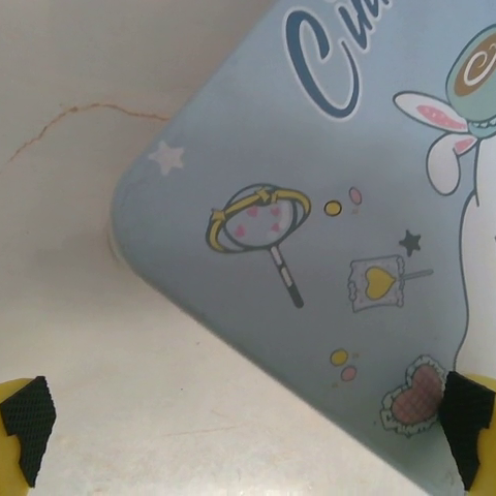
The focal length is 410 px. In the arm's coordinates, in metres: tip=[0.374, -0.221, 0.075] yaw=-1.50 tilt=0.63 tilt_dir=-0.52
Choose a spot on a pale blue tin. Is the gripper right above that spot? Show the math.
Pale blue tin: pixel (350, 208)
Where the gripper would land: (184, 354)
Offset right in the image ≈ 0.018 m
Offset up in the image ≈ 0.043 m
Image right, in the arm's axes = (cos(yaw), sin(yaw)) = (cos(-1.50), sin(-1.50)) = (0.071, -0.997)
Image up, in the arm's axes = (-sin(yaw), cos(yaw)) = (0.997, 0.071)
Move = offset right * image right + offset up * image up = 0.018 * (0.071, -0.997) + 0.043 * (0.997, 0.071) = (0.044, -0.015) m
Target = tip + move = (0.374, -0.221) + (0.044, -0.015) = (0.418, -0.236) m
Length of the move = sqrt(0.044^2 + (-0.015)^2) = 0.046 m
Lined up (within 0.02 m)? 0.046 >= 0.02, so no
